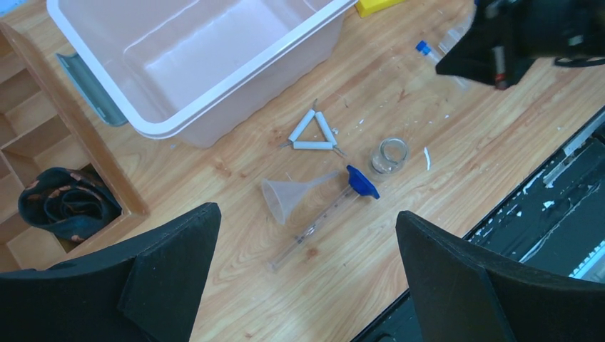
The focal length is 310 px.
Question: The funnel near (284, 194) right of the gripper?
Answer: No.

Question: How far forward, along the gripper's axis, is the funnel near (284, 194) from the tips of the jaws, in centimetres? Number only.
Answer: 15.2

